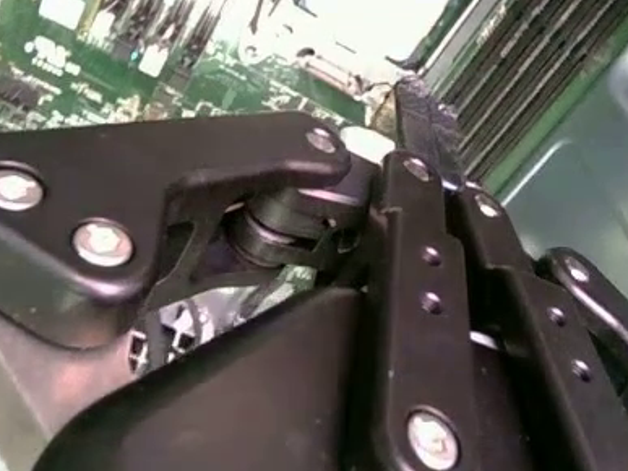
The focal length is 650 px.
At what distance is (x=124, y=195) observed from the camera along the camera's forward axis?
0.080m

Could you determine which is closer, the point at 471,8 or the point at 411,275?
the point at 411,275

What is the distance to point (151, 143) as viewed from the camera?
9.1 cm

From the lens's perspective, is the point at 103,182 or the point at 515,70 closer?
the point at 103,182

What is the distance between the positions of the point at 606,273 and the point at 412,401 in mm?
153

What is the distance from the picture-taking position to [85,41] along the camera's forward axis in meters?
0.240

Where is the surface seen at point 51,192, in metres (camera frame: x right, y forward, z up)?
(-0.030, 0.075, 0.005)

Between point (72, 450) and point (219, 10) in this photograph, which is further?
point (219, 10)

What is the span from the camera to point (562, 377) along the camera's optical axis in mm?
80

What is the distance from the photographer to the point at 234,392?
2.70 inches

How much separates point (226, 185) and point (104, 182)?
0.75 inches

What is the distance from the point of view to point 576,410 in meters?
0.075

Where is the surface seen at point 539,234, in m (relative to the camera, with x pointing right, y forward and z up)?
(0.085, 0.237, 0.000)

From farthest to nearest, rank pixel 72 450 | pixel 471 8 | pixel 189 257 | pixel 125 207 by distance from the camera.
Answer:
1. pixel 471 8
2. pixel 189 257
3. pixel 125 207
4. pixel 72 450

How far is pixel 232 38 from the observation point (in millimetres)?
236

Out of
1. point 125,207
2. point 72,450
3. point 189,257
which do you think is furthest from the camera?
point 189,257

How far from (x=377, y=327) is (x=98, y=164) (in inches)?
1.58

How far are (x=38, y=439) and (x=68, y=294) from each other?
14 millimetres

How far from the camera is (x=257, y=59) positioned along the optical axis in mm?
240

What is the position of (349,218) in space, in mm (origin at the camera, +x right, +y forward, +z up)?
(6, 112, 3)

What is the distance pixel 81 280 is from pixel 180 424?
1.8cm

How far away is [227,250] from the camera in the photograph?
0.110 meters
